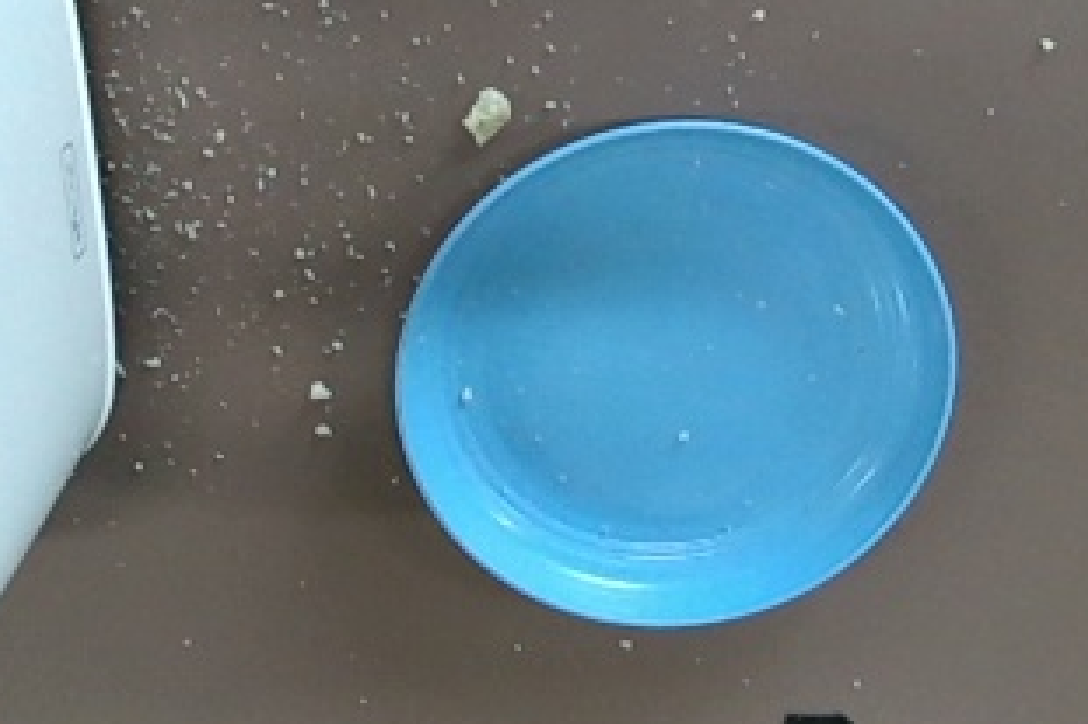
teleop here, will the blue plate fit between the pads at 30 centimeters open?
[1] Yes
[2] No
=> 1
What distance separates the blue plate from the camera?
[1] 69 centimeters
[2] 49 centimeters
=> 2
